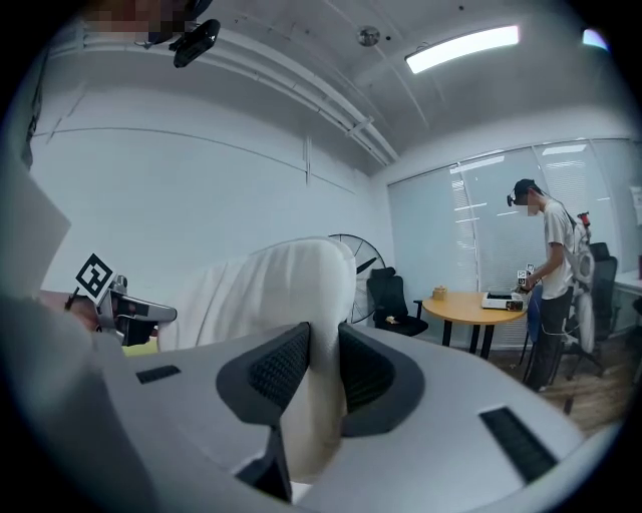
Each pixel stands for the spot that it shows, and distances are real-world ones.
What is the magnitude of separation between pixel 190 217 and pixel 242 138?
840mm

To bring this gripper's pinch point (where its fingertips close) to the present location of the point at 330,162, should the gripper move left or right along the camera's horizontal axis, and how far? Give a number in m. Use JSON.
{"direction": "right", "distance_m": 0.089}

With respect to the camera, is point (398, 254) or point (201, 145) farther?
point (398, 254)

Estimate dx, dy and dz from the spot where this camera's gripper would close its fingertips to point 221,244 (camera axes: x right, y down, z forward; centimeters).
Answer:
(-70.7, -10.5, 82.6)

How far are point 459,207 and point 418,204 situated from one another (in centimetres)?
56.8

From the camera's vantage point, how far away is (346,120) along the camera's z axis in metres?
1.415

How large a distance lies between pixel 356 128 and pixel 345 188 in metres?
0.775

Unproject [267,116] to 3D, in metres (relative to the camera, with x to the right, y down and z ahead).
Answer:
(-0.606, -1.450, 1.237)

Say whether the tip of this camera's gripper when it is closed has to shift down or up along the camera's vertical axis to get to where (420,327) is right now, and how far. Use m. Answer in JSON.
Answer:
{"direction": "down", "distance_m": 0.765}

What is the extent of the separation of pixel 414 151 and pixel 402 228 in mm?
1243

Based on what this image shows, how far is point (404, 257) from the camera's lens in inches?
83.04

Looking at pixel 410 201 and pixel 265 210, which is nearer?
pixel 265 210

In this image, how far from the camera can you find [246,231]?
3.493 ft

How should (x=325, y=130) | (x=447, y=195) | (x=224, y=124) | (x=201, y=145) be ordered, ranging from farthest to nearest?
(x=325, y=130), (x=447, y=195), (x=224, y=124), (x=201, y=145)

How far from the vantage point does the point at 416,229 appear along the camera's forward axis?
1966 millimetres

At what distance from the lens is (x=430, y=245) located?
5.982 feet

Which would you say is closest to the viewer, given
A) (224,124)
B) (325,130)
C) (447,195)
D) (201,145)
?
(201,145)

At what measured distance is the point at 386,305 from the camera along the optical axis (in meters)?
1.847

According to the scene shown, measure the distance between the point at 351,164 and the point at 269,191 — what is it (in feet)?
5.170

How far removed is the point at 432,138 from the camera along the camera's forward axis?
5.390ft

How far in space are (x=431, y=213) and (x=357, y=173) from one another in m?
1.278

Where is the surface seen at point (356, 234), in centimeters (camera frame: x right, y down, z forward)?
(43.6, -23.8, 201.3)

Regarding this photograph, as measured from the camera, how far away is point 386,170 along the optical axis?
89.17 inches

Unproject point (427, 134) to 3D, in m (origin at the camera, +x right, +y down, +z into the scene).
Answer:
(1.571, -1.792, 1.685)

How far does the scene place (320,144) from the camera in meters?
1.750

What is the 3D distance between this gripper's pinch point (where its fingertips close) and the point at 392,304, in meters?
2.079

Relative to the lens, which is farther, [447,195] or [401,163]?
[401,163]
